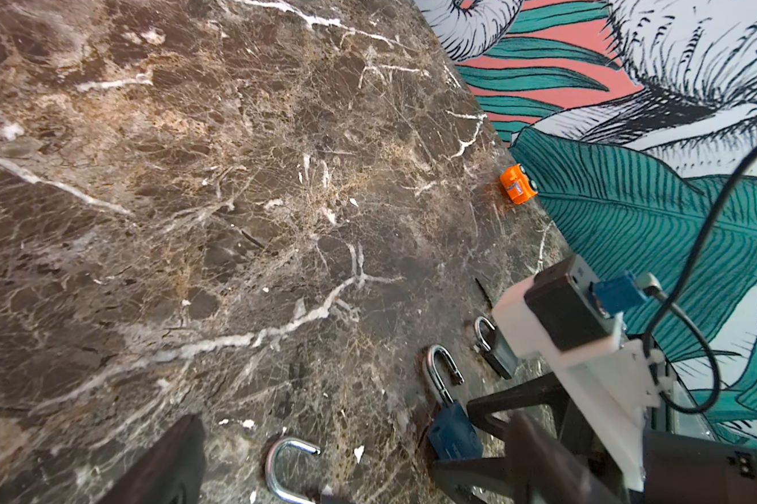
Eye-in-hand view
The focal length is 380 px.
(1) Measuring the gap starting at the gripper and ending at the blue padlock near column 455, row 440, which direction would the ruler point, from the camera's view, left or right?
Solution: right
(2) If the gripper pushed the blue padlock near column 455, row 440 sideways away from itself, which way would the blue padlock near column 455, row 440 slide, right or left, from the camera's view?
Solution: right
